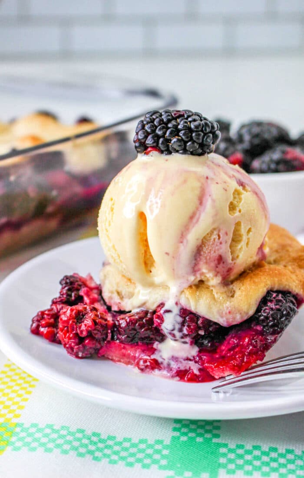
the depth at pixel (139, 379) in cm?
29 centimetres
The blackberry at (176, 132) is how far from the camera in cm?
30 centimetres
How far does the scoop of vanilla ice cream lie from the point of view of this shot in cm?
30 centimetres
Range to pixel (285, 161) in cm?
40 centimetres
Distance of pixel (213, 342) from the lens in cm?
30 centimetres
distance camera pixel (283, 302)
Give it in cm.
30 centimetres
